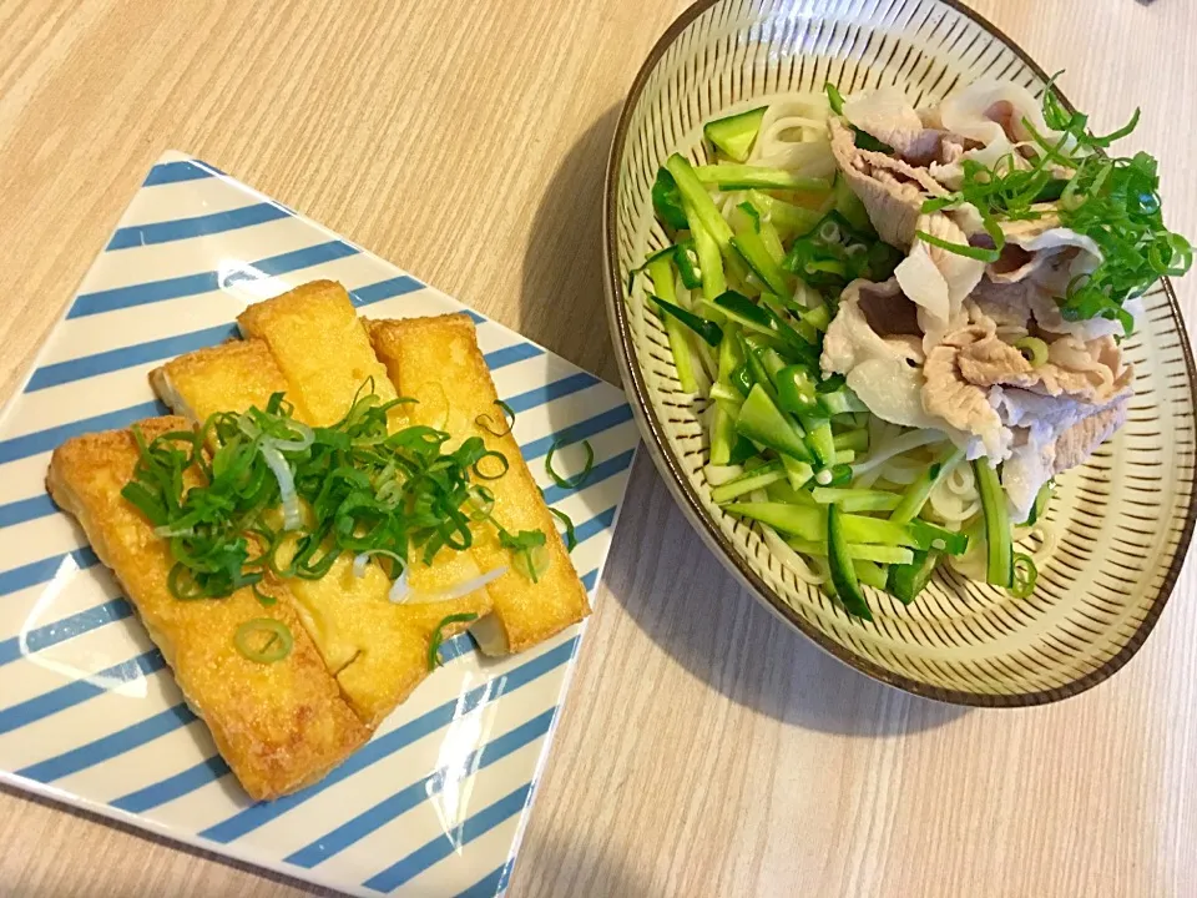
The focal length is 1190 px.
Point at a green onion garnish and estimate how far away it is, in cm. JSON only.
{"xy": [308, 494], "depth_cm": 36.3}
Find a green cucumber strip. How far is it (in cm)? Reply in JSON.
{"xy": [672, 323], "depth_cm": 42.8}
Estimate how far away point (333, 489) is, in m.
0.36
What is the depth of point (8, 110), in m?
0.39
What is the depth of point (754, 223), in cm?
43.3
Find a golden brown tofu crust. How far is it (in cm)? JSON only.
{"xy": [338, 596], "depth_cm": 36.7}
